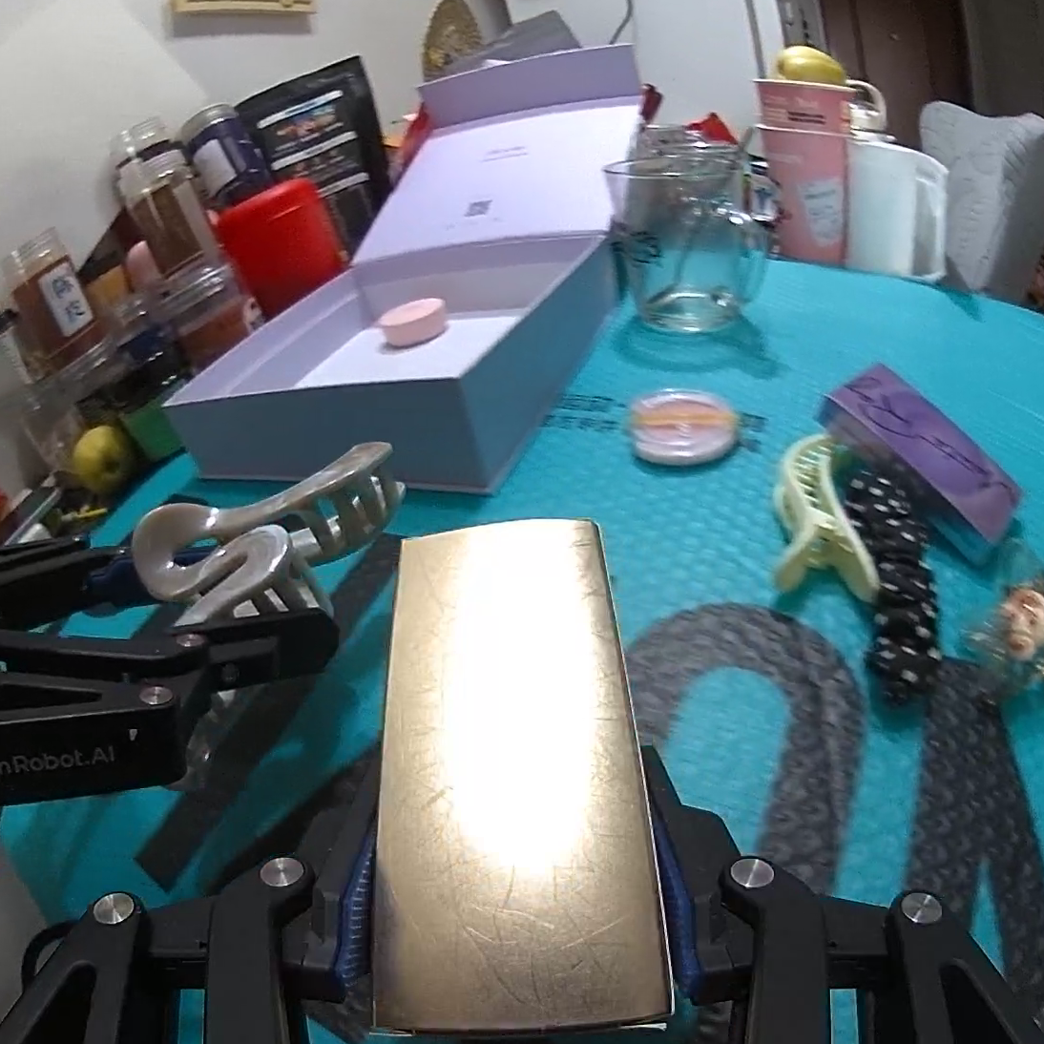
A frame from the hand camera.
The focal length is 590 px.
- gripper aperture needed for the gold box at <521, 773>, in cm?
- 4 centimeters.
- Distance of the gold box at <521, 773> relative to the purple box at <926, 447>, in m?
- 0.20 meters.
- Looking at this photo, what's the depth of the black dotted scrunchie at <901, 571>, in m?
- 0.15 meters.
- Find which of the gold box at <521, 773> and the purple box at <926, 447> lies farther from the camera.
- The purple box.
